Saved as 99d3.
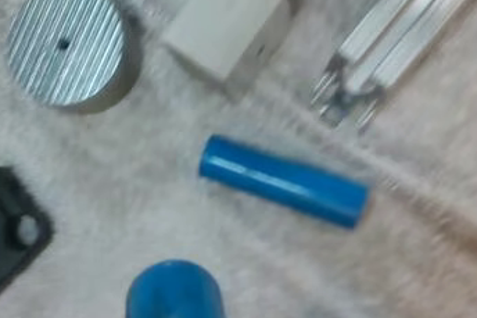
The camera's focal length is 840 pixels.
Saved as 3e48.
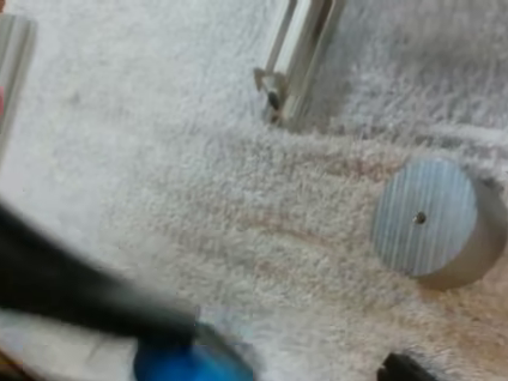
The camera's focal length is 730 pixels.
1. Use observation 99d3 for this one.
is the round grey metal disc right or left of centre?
left
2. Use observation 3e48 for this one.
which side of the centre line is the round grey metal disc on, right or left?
right
